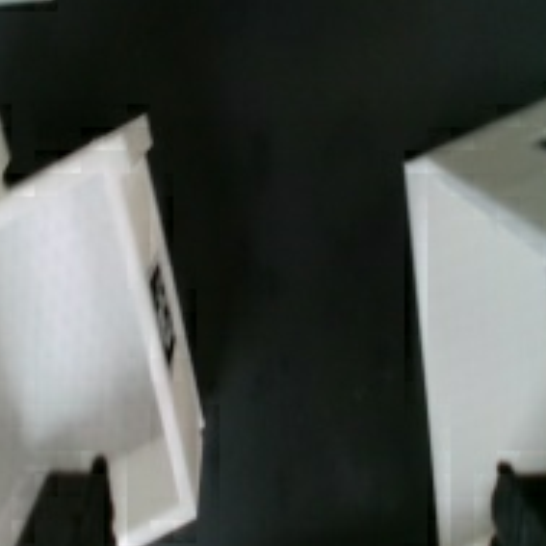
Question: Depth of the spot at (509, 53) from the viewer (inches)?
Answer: approx. 7.7 in

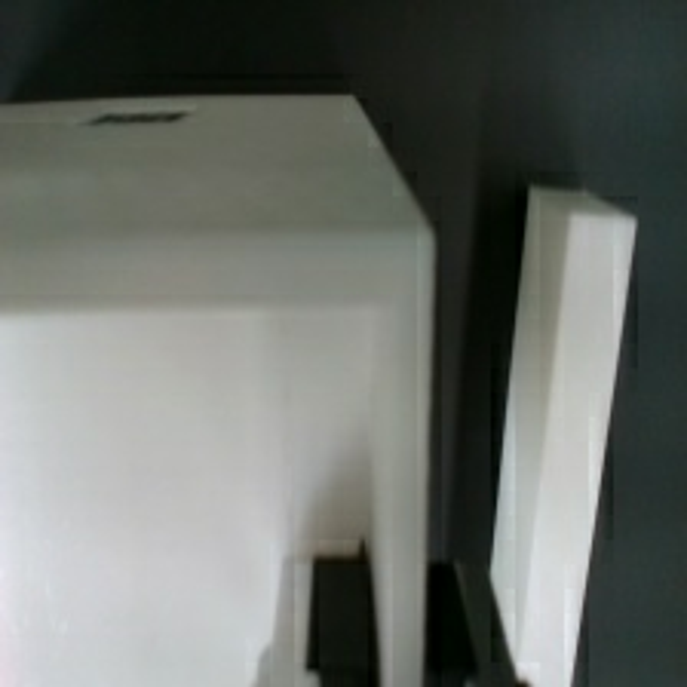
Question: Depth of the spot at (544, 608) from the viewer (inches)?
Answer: approx. 6.6 in

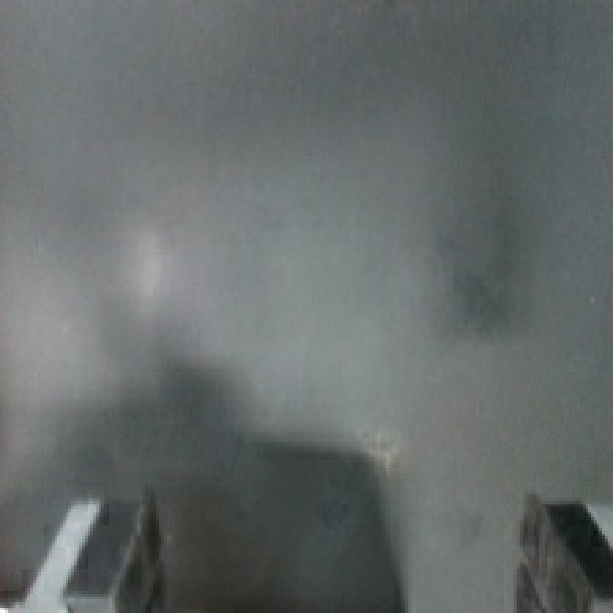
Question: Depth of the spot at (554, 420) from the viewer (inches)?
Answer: approx. 4.2 in

